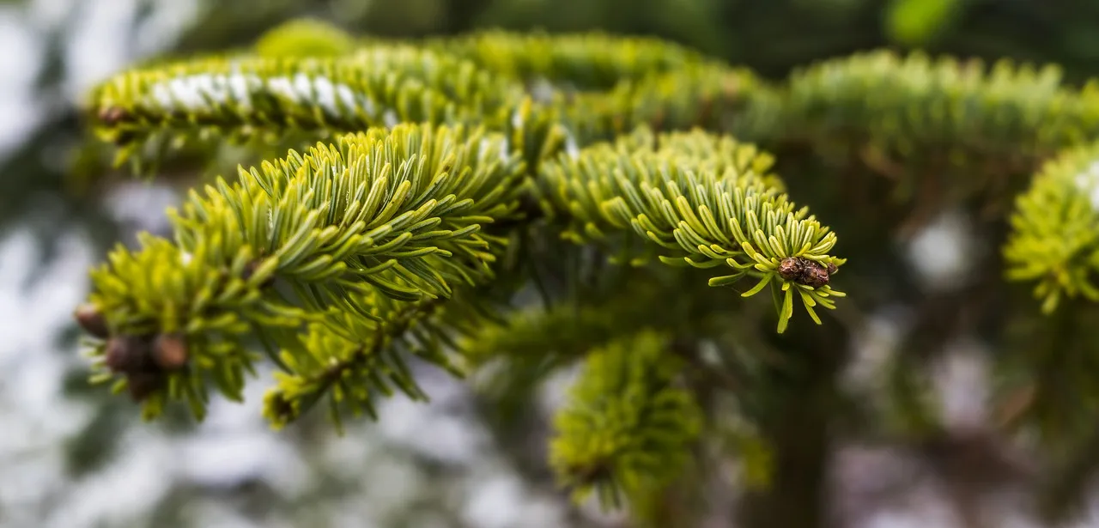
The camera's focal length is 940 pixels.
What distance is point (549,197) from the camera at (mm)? about 299 mm
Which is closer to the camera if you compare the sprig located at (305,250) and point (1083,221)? the sprig located at (305,250)
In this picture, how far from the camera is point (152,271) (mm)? about 200 mm
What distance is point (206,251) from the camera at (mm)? about 202 mm
